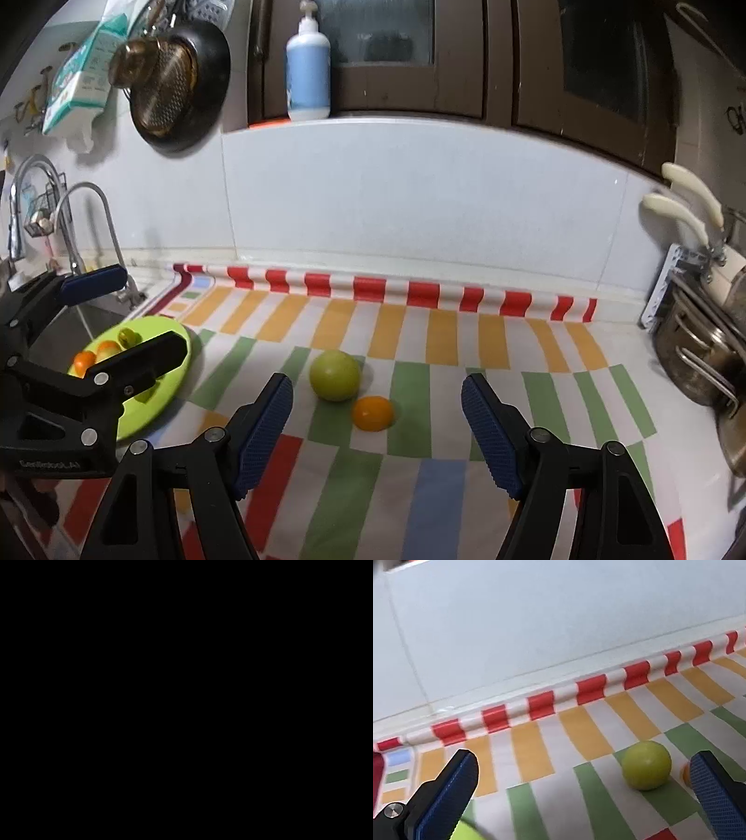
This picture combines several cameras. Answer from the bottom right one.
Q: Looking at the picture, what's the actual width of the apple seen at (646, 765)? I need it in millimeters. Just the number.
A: 50
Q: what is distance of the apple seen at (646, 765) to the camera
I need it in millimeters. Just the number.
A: 247
